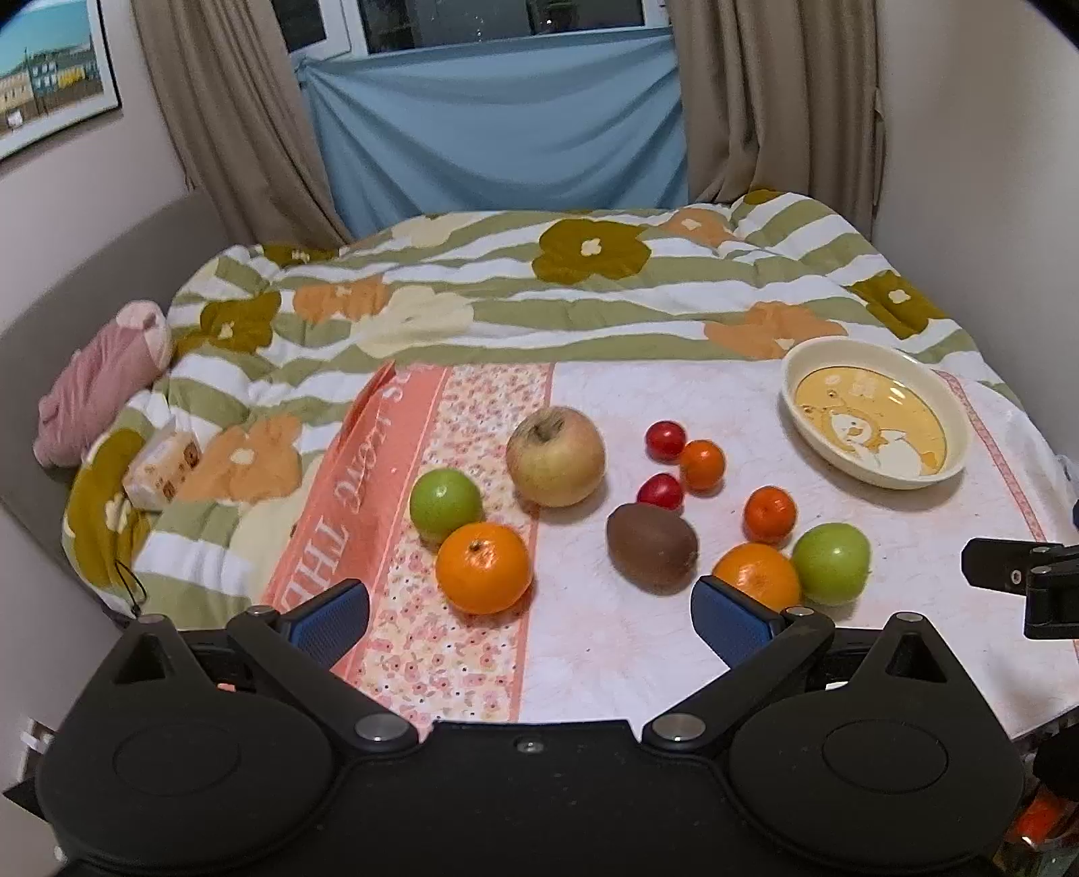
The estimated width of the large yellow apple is 69 mm.
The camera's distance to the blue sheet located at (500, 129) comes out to 1294 mm.
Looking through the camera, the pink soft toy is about 714 mm away.
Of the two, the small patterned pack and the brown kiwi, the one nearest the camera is the brown kiwi.
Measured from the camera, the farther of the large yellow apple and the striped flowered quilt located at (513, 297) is the striped flowered quilt.
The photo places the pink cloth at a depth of 294 mm.
